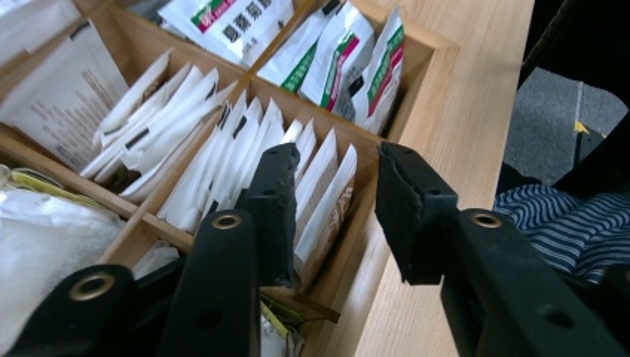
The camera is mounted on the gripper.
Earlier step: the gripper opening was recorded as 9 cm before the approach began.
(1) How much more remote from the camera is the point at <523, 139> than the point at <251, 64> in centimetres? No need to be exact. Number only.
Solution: 100
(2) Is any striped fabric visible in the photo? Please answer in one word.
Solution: Yes
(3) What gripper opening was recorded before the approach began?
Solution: The recorded gripper opening was 9 cm.
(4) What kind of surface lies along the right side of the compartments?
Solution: It is a smooth, light-coloured wooden surface.
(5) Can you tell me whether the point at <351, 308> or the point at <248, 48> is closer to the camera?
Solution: point at <351, 308>
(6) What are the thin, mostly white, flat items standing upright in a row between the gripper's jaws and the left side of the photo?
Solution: They are small packets, or sachets.
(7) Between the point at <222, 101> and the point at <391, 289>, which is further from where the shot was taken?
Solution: point at <391, 289>
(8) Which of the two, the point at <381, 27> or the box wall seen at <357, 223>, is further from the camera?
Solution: point at <381, 27>
